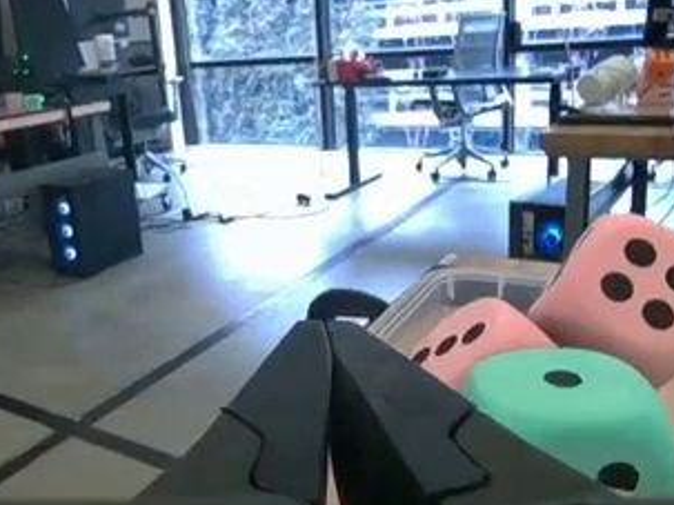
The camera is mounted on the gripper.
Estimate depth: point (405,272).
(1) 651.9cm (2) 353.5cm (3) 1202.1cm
(2)
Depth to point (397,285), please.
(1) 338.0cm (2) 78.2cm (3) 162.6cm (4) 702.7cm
(1)
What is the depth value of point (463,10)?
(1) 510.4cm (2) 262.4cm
(1)
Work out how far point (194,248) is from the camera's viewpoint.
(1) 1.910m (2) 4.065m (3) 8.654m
(2)
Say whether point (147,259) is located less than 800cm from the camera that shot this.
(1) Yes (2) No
(1)
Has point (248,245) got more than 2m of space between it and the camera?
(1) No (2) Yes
(2)
